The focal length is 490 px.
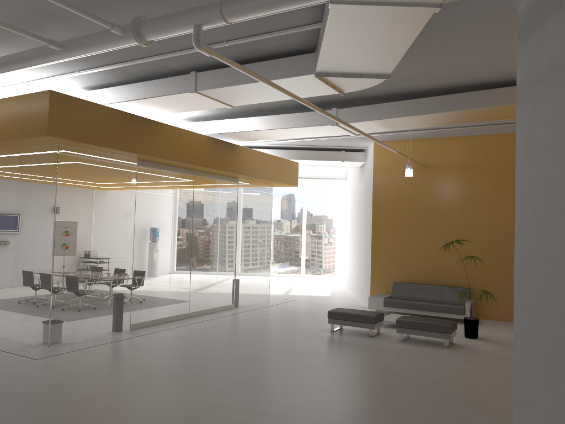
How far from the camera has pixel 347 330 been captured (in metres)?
9.93

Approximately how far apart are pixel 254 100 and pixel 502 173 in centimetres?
694

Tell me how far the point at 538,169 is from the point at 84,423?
5163mm

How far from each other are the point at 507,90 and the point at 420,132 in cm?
393

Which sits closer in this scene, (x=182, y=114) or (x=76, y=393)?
(x=76, y=393)

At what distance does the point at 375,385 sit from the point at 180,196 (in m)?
5.97

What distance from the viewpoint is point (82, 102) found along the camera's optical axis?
779cm

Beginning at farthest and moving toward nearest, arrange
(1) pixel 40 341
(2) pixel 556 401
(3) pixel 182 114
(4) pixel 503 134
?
1. (4) pixel 503 134
2. (3) pixel 182 114
3. (1) pixel 40 341
4. (2) pixel 556 401

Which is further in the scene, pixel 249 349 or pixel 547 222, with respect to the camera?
pixel 249 349

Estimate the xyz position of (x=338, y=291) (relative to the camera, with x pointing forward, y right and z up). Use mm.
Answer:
(16488, 1887, -2687)

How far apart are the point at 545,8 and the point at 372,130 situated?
4.93 metres

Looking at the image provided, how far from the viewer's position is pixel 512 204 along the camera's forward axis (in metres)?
11.6

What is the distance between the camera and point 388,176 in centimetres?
1316

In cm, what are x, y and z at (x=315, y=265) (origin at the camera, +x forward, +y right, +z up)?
(2132, 145, -232)

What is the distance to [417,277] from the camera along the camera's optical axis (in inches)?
498

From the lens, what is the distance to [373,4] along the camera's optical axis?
4.52m

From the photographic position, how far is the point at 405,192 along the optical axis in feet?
42.3

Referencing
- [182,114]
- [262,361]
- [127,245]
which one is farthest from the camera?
[182,114]

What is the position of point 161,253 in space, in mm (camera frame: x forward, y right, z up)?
(10086, -2485, -847)

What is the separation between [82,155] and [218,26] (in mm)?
3823

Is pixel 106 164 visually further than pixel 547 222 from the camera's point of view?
Yes

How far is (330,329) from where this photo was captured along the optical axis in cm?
986

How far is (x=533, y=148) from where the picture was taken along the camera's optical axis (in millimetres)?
4905
